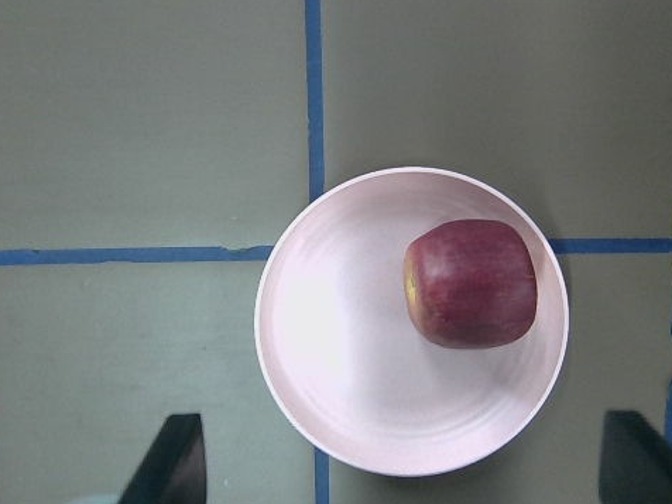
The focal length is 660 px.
- Length of the straight line joining point <648, 396> and point <17, 191>?
[A] 442 millimeters
[B] 255 millimeters
[C] 1320 millimeters
[D] 763 millimeters
- [A]
- From this vantage point, how far off is point <503, 463>?
[A] 271 millimeters
[B] 448 millimeters
- [B]
- distance camera point <648, 396>
[A] 231 millimeters
[B] 826 millimeters
[C] 122 millimeters
[D] 437 millimeters
- [D]
- What's the depth to point <148, 308>?
[A] 446 millimeters
[B] 306 millimeters
- [A]
- distance from point <453, 434> to point <148, 308>?
[A] 1449 millimeters
[B] 412 millimeters
[C] 220 millimeters
[D] 773 millimeters
- [C]
- What's the 3D distance point <503, 463> to point <548, 68>?
[A] 186 millimeters
[B] 264 millimeters
- [B]
